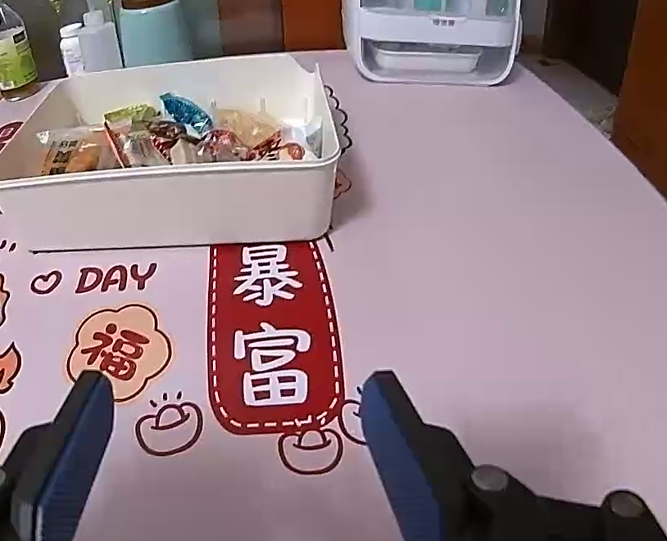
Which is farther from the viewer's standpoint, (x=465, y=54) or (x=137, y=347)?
(x=465, y=54)

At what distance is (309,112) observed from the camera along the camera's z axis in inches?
22.64

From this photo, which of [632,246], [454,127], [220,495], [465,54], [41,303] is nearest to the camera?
[220,495]

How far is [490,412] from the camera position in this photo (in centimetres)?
31.9

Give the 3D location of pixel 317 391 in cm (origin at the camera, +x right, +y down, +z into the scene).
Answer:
(-0.9, 8.1, 32.8)

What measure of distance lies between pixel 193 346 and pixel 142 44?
534mm

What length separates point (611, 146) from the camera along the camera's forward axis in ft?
1.954

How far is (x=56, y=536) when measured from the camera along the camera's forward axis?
0.070 meters

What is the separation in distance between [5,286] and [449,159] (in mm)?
478

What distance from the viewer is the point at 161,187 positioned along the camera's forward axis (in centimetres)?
37.0

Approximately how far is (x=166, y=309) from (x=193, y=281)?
3.5 cm

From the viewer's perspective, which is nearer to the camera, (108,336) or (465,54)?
(108,336)

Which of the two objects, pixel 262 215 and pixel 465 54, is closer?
pixel 262 215

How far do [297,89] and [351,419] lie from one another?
404 millimetres

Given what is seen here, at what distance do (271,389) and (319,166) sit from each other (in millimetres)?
167

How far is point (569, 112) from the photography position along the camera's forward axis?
2.172 ft

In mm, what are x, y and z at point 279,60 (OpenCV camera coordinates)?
(-55, -242, 540)

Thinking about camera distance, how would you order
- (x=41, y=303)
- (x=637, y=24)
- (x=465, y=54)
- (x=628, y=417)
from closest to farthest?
1. (x=628, y=417)
2. (x=41, y=303)
3. (x=465, y=54)
4. (x=637, y=24)

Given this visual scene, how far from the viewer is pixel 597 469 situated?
0.286 meters

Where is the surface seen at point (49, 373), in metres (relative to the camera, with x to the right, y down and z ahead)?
(-0.205, 0.079, 0.319)

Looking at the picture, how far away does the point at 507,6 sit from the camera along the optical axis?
612 mm

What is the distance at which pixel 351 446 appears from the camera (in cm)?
30.0

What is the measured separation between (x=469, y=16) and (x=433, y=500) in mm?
682
